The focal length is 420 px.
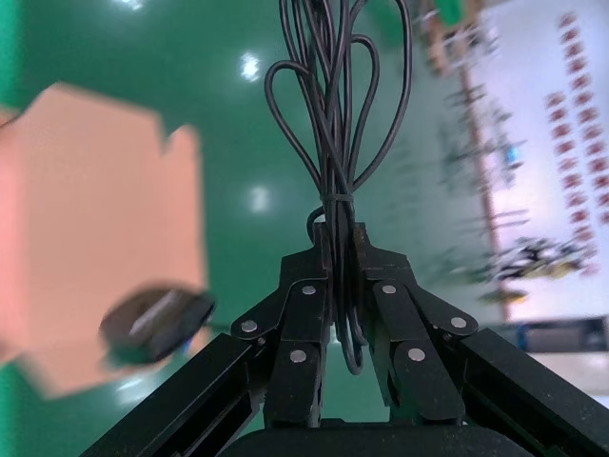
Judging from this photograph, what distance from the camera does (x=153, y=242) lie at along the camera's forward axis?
1.531 ft

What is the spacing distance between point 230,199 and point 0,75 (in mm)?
280

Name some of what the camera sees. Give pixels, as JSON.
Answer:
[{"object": "black mouse", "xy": [158, 324]}]

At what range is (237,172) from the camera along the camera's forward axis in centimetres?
59.3

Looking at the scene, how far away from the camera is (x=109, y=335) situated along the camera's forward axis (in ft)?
1.340

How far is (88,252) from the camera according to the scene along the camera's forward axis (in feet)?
1.331

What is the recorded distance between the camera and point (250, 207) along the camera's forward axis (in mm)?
604

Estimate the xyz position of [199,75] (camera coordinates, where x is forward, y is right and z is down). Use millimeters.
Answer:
(560, -141, -204)

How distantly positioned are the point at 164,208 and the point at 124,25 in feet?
0.699

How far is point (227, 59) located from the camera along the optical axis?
2.020 feet

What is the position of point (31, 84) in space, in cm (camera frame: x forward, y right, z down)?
(38.5, -25.0, -13.2)

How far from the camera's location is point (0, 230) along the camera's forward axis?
13.60 inches

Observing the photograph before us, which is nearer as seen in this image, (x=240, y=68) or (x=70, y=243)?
(x=70, y=243)

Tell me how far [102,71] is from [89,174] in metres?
0.116

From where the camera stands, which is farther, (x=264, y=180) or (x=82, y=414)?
(x=264, y=180)

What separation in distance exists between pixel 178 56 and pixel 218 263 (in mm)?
270

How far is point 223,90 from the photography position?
59.5 centimetres
